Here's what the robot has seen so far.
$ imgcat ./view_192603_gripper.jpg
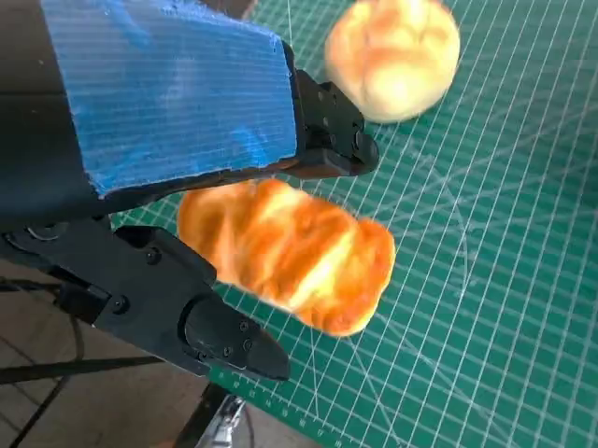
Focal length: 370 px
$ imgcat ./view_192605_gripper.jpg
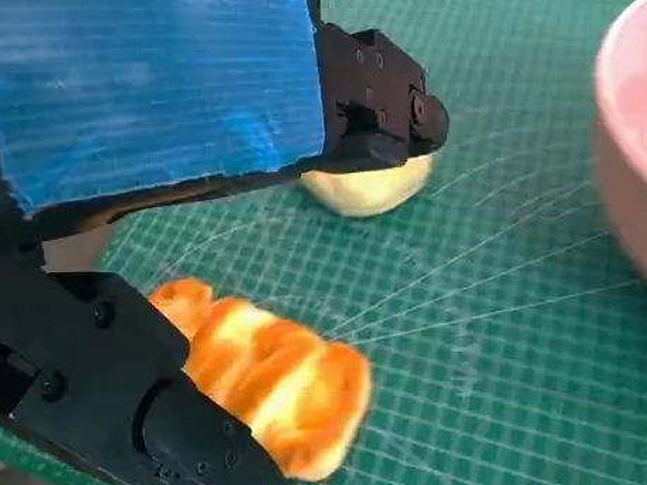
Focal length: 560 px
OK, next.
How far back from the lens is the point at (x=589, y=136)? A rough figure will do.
0.33 m.
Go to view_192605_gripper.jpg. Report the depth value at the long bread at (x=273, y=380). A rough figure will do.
0.21 m.
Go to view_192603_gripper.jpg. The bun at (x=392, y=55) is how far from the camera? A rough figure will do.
0.20 m.
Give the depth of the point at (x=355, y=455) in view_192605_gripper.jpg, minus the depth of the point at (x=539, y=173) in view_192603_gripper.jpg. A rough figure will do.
0.03 m.
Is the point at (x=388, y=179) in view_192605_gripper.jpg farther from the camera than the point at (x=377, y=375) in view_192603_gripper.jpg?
Yes.
